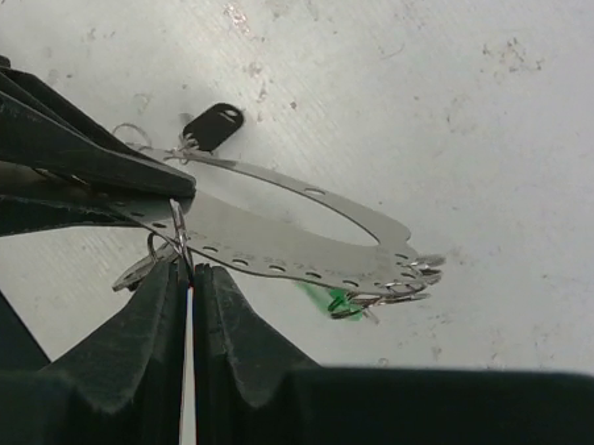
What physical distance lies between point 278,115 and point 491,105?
0.133 meters

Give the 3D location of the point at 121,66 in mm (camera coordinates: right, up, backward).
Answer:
(-110, 98, -344)

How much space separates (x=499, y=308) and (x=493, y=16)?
0.183 meters

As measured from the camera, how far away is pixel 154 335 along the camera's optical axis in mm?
89

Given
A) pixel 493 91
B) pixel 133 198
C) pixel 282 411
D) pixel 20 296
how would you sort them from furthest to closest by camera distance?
pixel 493 91
pixel 20 296
pixel 133 198
pixel 282 411

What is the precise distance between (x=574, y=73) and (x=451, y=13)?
0.085 meters

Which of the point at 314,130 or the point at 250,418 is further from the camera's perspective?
the point at 314,130

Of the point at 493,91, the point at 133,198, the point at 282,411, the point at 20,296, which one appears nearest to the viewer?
the point at 282,411

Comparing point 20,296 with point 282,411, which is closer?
point 282,411

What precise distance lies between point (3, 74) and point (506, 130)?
30.3cm

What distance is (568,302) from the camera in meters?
0.395

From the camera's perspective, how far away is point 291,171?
0.364 meters

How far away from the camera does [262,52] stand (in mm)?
355

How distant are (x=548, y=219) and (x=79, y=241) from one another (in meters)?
0.296

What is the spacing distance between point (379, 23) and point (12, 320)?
30.1 centimetres

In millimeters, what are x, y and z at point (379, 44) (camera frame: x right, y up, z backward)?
(50, 111, -364)

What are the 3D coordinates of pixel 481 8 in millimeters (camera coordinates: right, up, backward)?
(112, 133, -370)

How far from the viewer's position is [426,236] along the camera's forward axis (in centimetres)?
37.9

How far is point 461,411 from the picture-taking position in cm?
3.5

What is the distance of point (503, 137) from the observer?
1.245ft

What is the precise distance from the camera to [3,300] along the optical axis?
346 mm

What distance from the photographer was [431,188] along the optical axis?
14.82 inches

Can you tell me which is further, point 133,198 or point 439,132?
point 439,132
